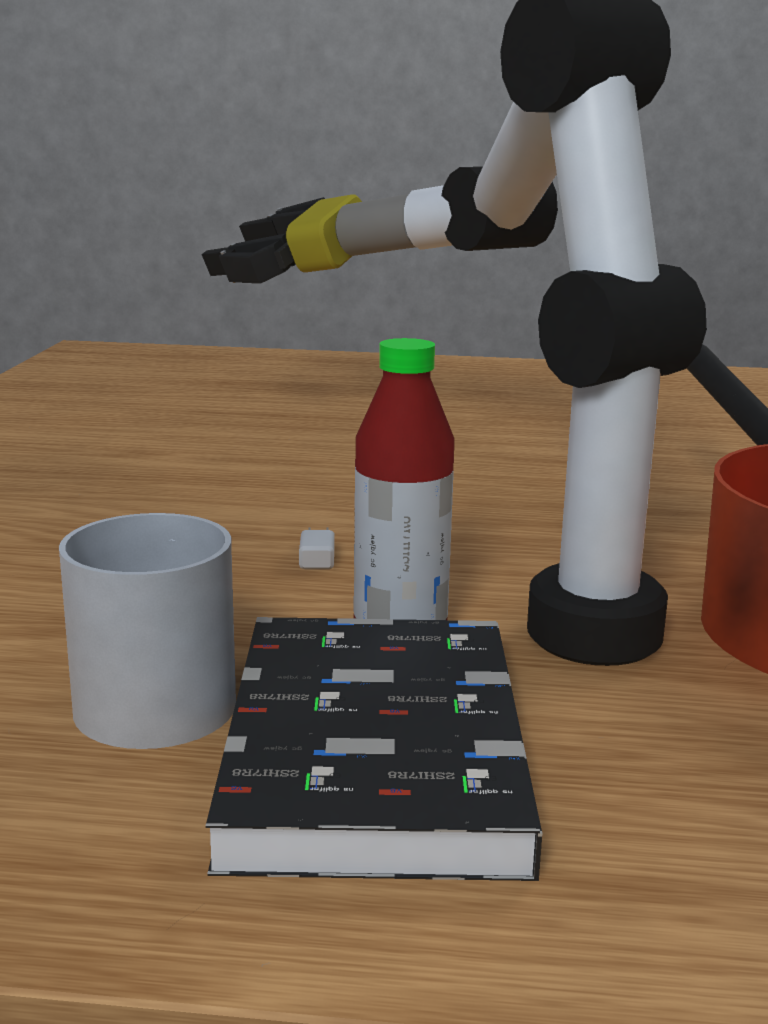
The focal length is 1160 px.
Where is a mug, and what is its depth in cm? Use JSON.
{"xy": [149, 628], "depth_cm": 54.2}
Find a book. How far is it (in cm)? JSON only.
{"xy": [375, 756], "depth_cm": 51.6}
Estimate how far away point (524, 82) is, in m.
0.609
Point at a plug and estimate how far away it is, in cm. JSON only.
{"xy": [317, 549], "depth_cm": 77.2}
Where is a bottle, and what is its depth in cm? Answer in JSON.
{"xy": [403, 491], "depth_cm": 62.7}
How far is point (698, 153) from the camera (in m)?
3.734
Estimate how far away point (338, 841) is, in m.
0.470
